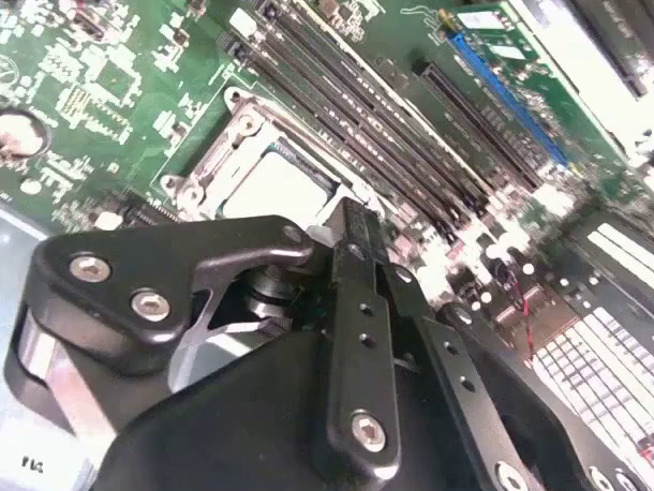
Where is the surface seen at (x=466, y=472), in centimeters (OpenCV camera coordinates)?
(2.2, 3.5, 6.5)

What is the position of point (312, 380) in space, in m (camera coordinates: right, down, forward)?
(-0.003, 0.024, 0.076)

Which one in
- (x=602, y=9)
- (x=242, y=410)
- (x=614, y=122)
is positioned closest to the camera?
(x=242, y=410)

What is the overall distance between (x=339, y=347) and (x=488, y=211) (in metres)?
0.17

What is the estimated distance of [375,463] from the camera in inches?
2.31

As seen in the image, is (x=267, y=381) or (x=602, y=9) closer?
(x=267, y=381)

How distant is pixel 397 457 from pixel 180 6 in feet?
0.65

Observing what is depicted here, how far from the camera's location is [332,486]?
6.0cm

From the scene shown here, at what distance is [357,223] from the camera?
5.59 inches

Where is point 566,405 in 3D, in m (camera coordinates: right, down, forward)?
(0.054, 0.036, 0.095)

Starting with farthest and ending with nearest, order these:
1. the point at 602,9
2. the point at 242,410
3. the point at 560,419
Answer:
the point at 602,9, the point at 560,419, the point at 242,410

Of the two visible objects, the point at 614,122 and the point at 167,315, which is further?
the point at 614,122

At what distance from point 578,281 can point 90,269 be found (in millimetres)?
255

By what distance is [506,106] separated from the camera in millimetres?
214

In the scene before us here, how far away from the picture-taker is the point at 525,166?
22.0 cm

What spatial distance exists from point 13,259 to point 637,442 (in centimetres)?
40.1

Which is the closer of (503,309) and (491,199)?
(491,199)

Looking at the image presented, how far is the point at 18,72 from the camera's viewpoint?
19.2 cm

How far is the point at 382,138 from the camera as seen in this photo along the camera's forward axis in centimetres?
21.5

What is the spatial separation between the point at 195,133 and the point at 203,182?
0.03 m

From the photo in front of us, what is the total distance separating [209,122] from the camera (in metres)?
0.21

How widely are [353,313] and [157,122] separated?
0.541 feet

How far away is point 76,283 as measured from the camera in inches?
2.63
